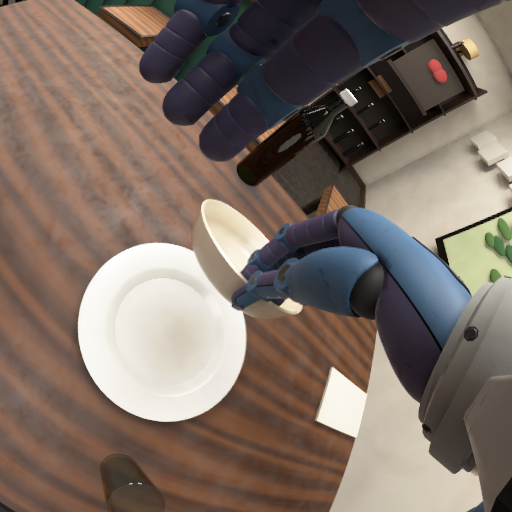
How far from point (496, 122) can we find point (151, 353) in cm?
428.4

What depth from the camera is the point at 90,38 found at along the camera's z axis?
0.35 metres

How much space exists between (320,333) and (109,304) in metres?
0.46

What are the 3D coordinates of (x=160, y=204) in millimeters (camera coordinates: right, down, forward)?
(-161, -87, 382)

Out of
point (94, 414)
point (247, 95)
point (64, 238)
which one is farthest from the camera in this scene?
point (64, 238)

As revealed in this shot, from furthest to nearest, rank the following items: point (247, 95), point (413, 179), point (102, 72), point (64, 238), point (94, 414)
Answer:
point (413, 179)
point (102, 72)
point (64, 238)
point (94, 414)
point (247, 95)

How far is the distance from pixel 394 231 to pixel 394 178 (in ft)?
12.33

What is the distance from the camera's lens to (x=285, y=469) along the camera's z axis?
355 mm

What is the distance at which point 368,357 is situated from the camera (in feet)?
2.20

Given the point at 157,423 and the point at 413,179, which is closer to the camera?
the point at 157,423

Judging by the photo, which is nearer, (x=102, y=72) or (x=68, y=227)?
(x=68, y=227)

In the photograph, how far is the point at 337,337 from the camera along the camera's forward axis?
588 millimetres

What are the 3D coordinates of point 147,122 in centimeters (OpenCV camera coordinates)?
(-22.0, -27.1, 41.0)

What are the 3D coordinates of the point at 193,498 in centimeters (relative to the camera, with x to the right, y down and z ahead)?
(-9.7, 37.7, 23.6)

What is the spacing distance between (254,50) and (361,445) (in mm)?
1742

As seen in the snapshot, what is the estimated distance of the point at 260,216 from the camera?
0.54 m

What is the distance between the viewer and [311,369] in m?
0.49

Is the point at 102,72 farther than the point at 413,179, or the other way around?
the point at 413,179

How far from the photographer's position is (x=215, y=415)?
322mm

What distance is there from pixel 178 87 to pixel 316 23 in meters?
0.04

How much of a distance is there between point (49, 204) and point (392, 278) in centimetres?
39.5

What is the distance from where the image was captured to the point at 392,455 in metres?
0.90

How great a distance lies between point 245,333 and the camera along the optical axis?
0.39 m
